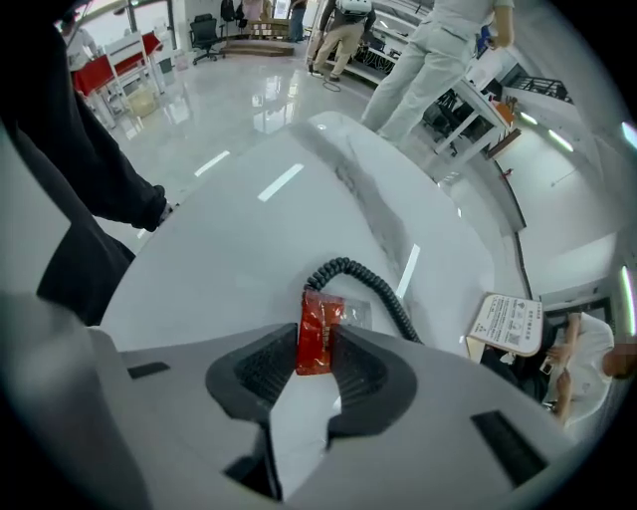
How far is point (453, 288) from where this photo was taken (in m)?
0.155

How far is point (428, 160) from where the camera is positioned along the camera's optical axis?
1.168 m

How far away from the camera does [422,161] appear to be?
3.651 ft

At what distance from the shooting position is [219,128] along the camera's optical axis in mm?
709

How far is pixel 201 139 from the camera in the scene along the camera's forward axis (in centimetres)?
65.9

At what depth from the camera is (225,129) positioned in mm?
715

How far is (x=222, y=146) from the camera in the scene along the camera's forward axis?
67.1cm

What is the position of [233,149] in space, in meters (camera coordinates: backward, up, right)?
(-0.679, 0.567, -0.463)

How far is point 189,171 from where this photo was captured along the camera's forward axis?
58.9 centimetres

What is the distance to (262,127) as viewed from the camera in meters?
0.771
